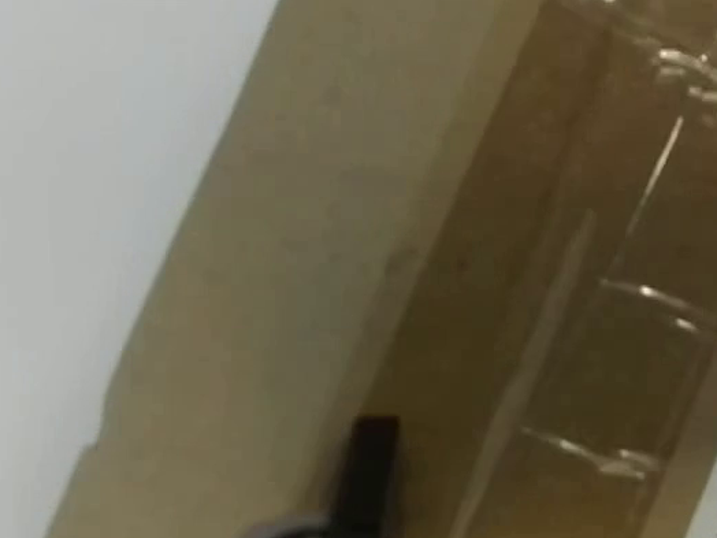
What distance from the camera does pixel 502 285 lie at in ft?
0.52

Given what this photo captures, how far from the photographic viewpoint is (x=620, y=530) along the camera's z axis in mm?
160

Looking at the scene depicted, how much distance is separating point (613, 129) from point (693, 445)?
5.4 cm

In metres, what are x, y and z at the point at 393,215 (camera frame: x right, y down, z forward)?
(0.006, -0.008, 0.158)

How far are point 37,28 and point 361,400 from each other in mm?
165

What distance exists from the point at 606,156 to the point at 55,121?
0.16 meters

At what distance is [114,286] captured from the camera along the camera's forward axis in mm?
259

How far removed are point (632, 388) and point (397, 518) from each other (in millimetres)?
44

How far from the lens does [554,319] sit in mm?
158

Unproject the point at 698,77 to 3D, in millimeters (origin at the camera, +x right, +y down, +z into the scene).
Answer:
(55, -31, 158)

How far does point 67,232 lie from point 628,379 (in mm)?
159

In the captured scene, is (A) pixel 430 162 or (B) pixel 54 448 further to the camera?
(B) pixel 54 448

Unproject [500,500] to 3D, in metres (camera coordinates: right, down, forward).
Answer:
(0.023, 0.038, 0.159)

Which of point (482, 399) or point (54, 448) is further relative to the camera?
point (54, 448)

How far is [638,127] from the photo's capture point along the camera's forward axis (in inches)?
6.20

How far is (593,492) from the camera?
160 millimetres

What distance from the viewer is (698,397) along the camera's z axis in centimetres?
16.1

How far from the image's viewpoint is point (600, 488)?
160mm

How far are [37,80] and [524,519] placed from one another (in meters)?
0.18

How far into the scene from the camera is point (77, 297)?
0.26 m

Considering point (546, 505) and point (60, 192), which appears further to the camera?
point (60, 192)
